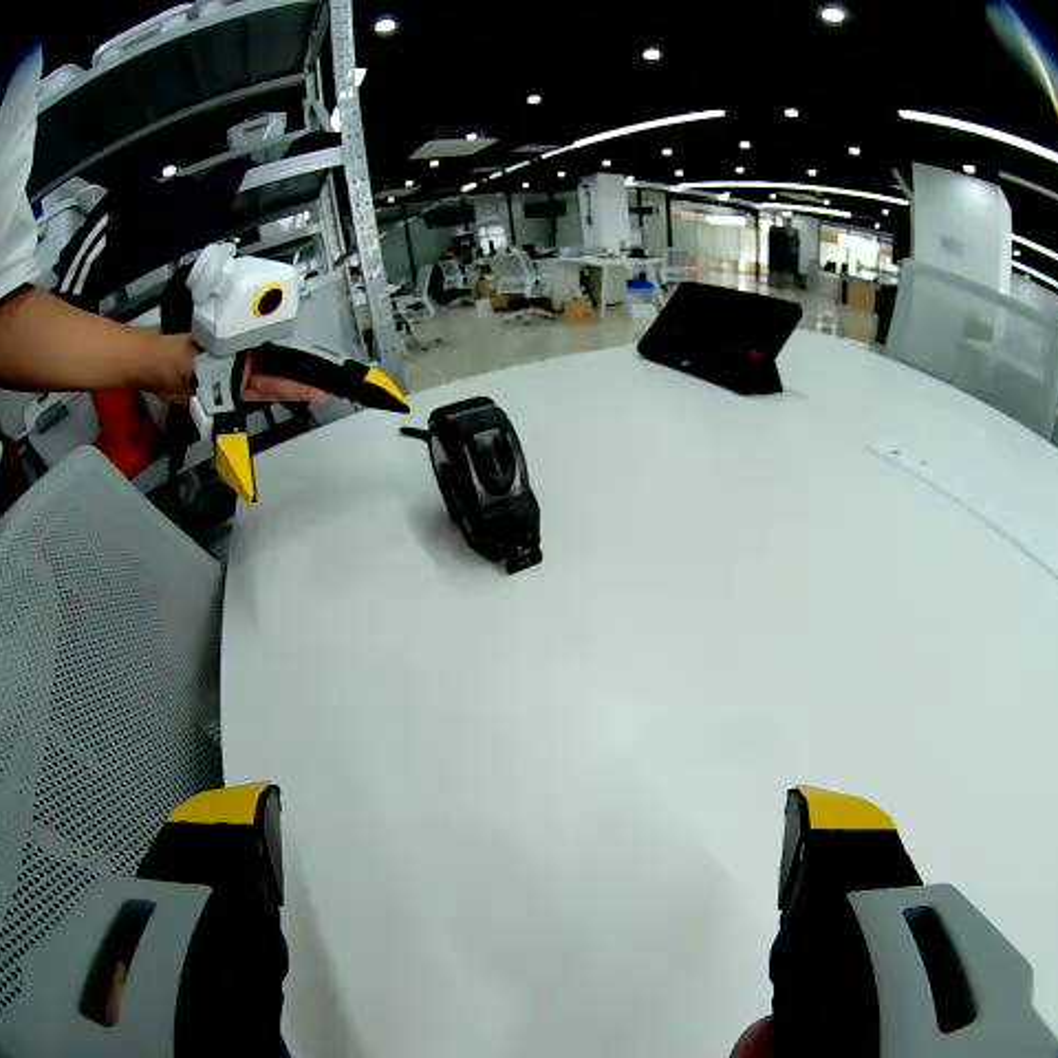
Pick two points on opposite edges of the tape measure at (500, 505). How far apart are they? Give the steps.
Physical span ≈ 11.0 cm
Edge pixels: (443, 406), (535, 564)
Span in pixels = sqrt((535 - 443)^2 + (564 - 406)^2) = 183 px
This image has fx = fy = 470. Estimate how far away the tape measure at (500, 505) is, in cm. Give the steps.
Depth = focal length * physical span / span in pixels = 470 * 11.0 / 183 = 28.3 cm
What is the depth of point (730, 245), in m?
4.41
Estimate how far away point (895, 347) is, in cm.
77.3
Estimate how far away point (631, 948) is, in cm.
11.6
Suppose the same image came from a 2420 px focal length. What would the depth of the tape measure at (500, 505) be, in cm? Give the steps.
Depth = focal length * physical span / span in pixels = 2420 * 11.0 / 183 = 145.5 cm
